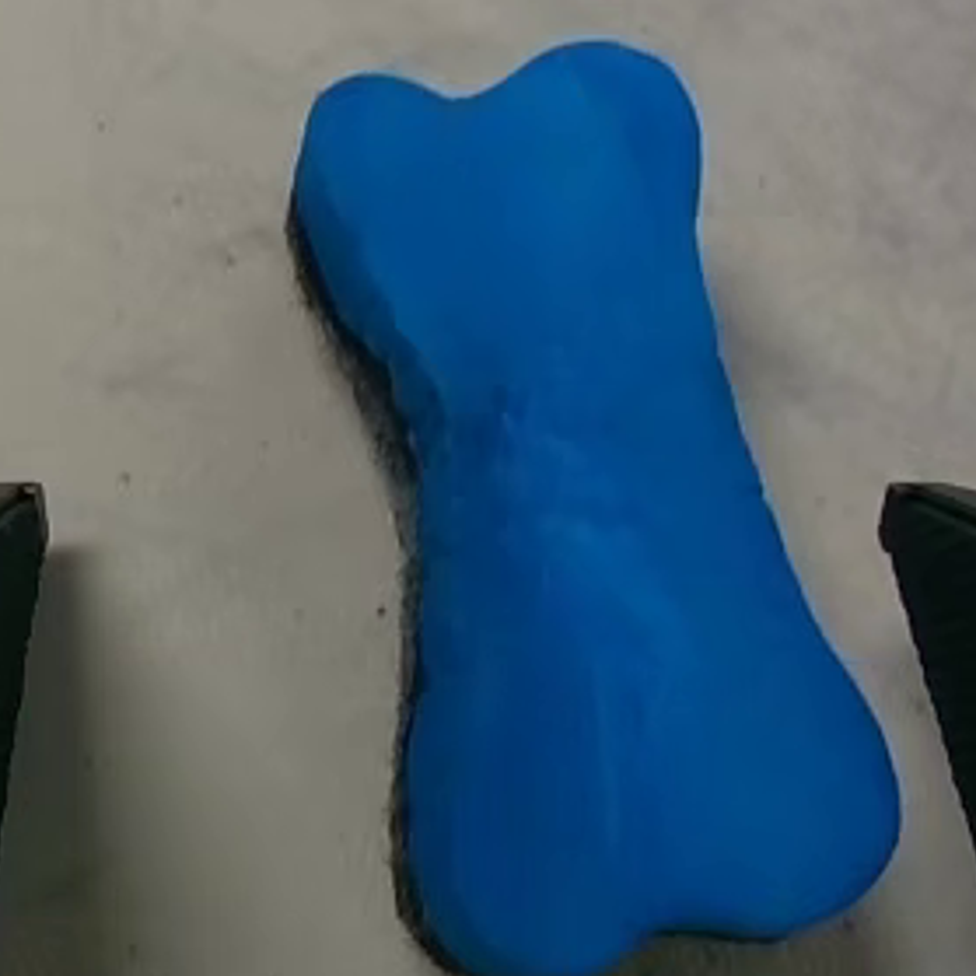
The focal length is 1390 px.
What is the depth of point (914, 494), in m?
0.10
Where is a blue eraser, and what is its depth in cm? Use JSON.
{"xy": [585, 512], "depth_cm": 10.2}
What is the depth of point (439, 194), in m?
0.12
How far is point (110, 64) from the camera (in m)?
0.14
